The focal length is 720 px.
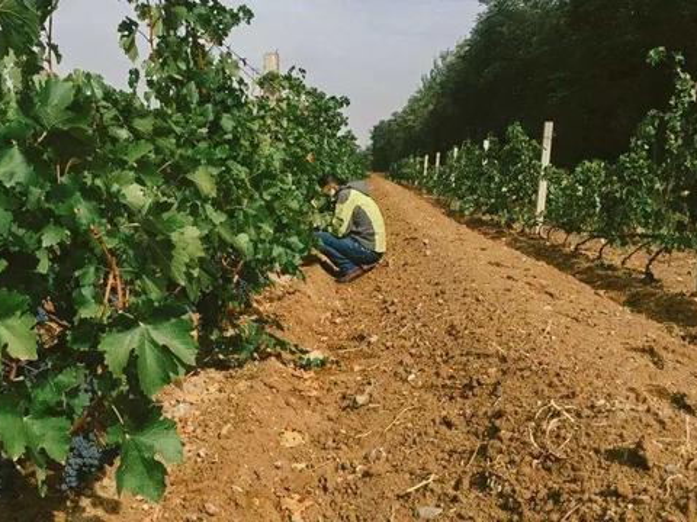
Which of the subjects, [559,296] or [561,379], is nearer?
[561,379]

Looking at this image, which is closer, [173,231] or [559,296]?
[173,231]

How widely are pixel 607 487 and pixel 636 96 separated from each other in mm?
30669

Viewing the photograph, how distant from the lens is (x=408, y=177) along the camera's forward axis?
4899 cm

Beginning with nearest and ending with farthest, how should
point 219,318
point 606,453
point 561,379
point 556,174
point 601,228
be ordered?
1. point 606,453
2. point 561,379
3. point 219,318
4. point 601,228
5. point 556,174

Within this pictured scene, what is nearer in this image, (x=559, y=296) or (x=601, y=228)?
(x=559, y=296)

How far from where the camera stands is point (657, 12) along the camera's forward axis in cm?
2781

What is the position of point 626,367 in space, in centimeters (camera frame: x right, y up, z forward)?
(143, -55, 378)

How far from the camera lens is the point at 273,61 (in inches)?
353

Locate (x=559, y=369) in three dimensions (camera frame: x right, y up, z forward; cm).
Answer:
(106, -55, 367)

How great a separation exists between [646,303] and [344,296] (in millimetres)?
2962

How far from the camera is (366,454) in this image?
3576 mm

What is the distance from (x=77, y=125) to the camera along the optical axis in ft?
5.86

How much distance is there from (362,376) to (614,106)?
29.7 metres

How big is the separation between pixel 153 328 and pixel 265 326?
3484mm

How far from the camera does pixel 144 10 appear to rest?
4013 millimetres

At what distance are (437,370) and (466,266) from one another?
2569mm

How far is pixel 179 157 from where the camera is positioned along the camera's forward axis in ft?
9.95

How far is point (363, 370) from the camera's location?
193 inches

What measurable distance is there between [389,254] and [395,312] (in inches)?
129

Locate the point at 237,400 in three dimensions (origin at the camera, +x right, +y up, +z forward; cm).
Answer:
(-63, -80, 406)

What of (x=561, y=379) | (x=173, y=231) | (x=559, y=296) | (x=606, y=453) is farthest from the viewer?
(x=559, y=296)

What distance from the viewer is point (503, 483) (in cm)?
297
